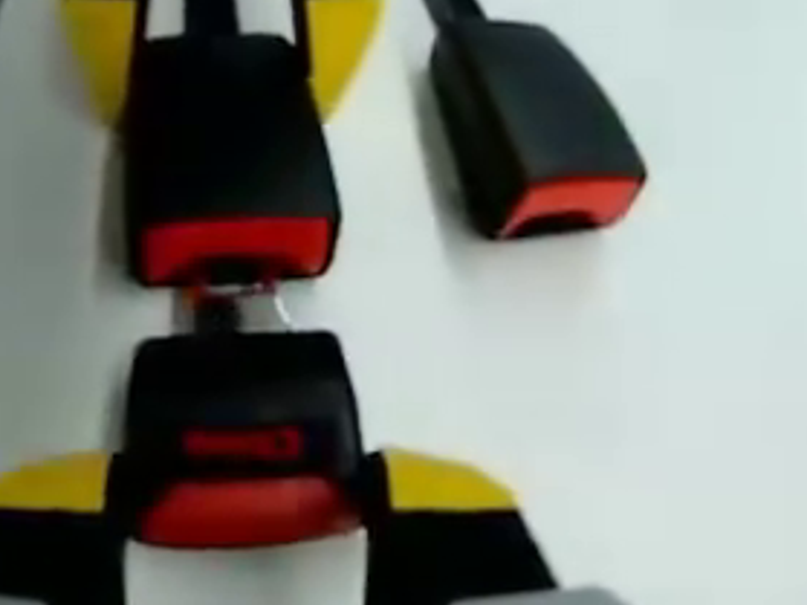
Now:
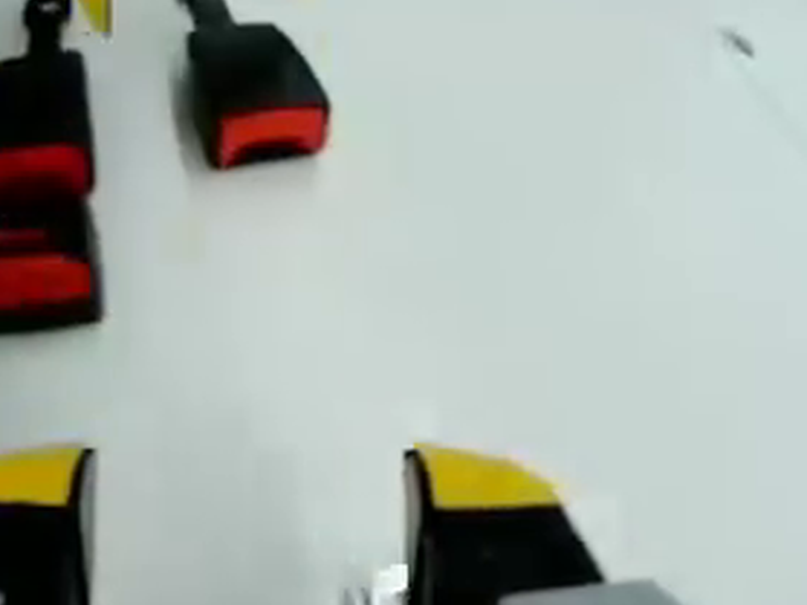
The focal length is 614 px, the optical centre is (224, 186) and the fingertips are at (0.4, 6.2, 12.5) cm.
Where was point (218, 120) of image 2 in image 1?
[516, 180]
